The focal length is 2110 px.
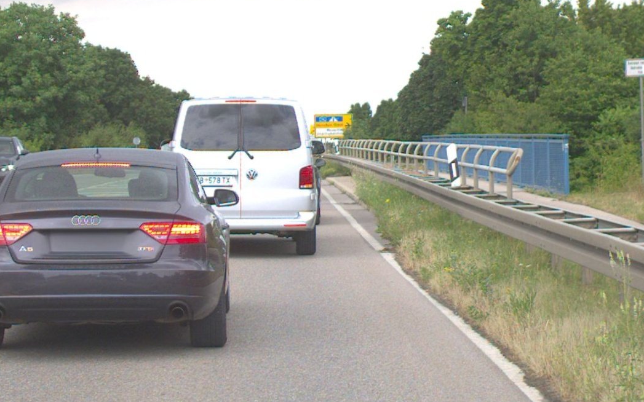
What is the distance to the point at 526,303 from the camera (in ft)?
53.1

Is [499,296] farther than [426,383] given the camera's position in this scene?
Yes

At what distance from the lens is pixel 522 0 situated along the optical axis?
78578mm

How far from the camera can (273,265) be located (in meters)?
24.1

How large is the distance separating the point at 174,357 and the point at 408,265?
10022mm

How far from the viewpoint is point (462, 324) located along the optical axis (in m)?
16.6

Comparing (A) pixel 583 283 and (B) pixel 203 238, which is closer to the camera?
(B) pixel 203 238

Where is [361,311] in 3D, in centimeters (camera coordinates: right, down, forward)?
(34, 93, 1795)

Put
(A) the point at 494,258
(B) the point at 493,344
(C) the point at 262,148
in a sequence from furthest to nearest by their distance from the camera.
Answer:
1. (C) the point at 262,148
2. (A) the point at 494,258
3. (B) the point at 493,344

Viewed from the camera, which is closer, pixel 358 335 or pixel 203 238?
pixel 203 238

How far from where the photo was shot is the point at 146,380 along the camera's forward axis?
1298 cm

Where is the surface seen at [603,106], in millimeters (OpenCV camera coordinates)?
(9650, -3207, 72213)

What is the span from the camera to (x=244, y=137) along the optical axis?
83.4ft

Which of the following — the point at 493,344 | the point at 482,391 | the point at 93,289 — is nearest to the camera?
the point at 482,391

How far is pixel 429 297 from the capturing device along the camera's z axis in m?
19.3

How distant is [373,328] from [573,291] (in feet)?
5.60

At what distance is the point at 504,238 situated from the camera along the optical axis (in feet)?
78.2

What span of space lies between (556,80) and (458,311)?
60.8 meters

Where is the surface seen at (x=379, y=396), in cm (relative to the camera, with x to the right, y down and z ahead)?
(34, 114, 1236)

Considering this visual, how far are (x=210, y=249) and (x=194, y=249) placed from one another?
0.24 meters

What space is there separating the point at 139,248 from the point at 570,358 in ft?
9.67

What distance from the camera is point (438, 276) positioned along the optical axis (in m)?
21.2

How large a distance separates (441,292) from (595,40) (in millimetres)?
57079
